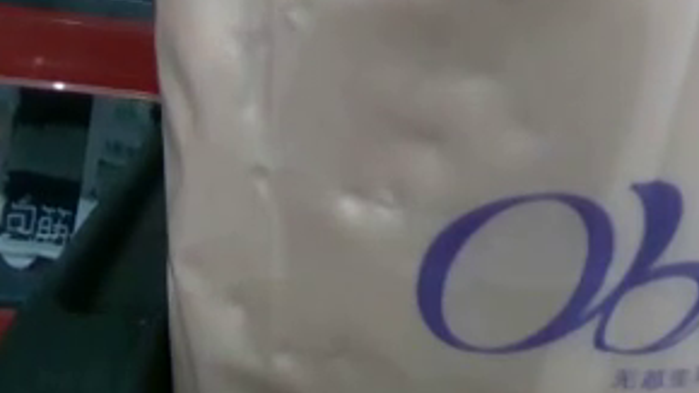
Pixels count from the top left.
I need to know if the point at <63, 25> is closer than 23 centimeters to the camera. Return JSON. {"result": false}
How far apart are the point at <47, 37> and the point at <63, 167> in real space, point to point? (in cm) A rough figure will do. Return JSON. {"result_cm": 39}
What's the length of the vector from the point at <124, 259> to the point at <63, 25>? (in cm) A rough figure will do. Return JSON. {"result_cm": 29}
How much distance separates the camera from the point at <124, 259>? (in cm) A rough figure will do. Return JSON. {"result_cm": 9}
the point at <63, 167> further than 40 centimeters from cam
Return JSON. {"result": true}
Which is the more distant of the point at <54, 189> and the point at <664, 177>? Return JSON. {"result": "point at <54, 189>"}
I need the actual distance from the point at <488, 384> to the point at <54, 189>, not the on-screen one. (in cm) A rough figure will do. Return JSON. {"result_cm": 70}
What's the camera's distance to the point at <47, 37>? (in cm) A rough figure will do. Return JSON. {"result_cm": 36}
